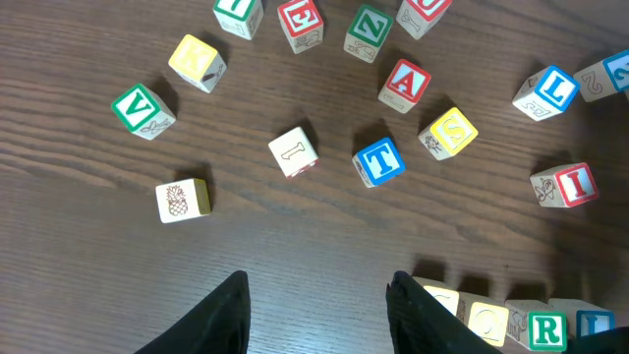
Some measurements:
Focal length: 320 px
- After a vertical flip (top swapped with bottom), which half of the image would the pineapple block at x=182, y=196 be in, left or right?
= left
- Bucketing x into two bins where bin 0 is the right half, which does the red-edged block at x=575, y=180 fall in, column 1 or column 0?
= column 0
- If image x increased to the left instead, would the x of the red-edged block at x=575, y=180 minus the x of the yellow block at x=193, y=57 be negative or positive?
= negative
